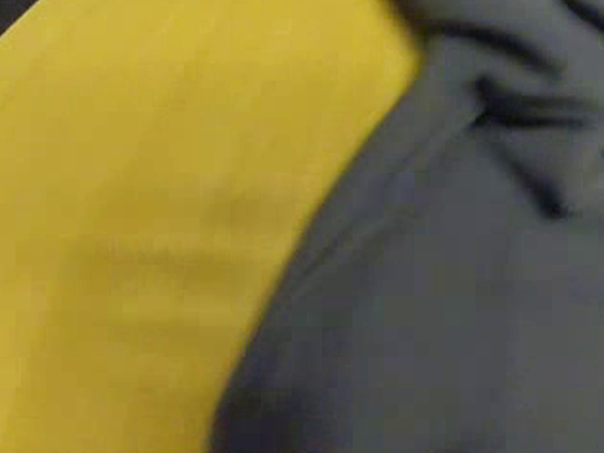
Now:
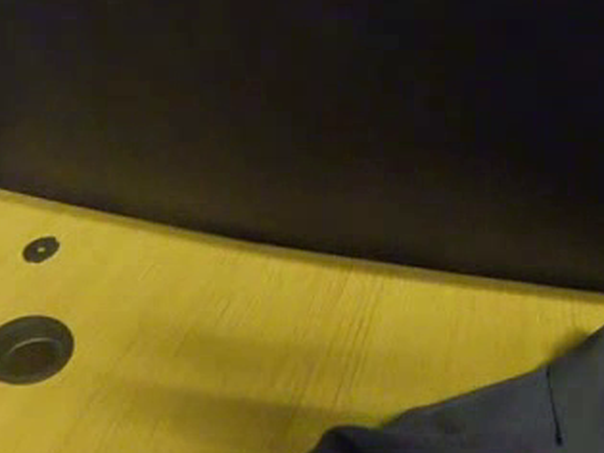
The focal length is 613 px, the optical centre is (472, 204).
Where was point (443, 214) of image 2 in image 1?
out of view
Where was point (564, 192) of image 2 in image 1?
out of view
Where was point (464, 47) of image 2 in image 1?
out of view
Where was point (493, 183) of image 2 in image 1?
out of view
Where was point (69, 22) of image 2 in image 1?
out of view
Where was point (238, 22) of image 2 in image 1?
out of view
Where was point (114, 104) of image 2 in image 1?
out of view
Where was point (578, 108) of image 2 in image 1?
out of view
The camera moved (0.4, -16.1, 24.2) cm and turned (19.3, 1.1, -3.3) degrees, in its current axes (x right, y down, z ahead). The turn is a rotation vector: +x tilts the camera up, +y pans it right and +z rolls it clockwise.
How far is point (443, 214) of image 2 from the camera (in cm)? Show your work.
In image 1: out of view, so can't triangulate
Estimated depth ~ 30.5 cm
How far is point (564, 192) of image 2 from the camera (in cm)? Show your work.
In image 1: out of view, so can't triangulate
Estimated depth ~ 28.4 cm
